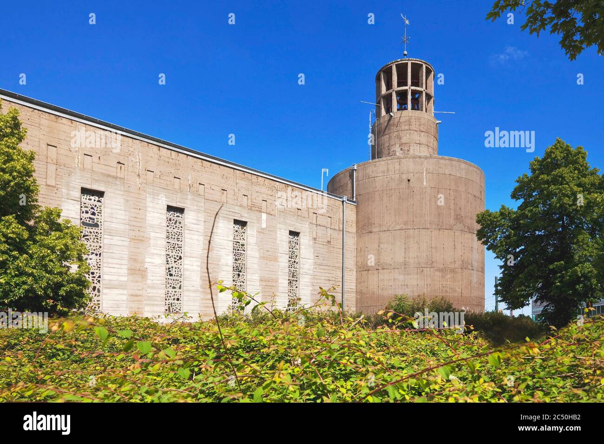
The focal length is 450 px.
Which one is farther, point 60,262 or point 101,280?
point 101,280

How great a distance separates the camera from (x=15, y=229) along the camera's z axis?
15.6m

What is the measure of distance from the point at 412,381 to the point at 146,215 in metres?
23.6

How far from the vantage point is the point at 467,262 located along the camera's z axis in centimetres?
3600

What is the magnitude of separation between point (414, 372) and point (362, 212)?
115ft

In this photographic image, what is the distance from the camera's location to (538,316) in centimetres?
2519

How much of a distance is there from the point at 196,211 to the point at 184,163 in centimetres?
300

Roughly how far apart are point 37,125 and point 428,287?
28.1 metres

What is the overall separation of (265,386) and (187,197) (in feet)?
82.4

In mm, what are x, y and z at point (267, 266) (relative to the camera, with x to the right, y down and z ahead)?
(-2400, 3076, 30875)

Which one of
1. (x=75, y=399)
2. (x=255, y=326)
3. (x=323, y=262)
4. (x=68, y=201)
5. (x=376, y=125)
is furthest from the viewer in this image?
(x=376, y=125)

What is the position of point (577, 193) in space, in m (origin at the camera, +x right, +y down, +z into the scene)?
(14.22, -1.45, 22.97)

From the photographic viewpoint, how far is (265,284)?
30.6 m

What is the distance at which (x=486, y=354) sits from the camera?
3.15 meters

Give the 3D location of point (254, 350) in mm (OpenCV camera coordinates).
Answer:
(-465, 1271, 4391)

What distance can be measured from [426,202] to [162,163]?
21011 millimetres

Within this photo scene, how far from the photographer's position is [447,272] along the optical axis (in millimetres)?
35219

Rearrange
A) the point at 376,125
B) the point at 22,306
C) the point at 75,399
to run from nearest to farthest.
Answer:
the point at 75,399 < the point at 22,306 < the point at 376,125

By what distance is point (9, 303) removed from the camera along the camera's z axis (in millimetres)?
16094

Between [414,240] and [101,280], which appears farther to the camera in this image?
[414,240]

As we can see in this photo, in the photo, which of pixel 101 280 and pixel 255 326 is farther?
pixel 101 280

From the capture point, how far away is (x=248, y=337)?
14.6 ft

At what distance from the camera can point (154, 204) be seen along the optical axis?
2522cm
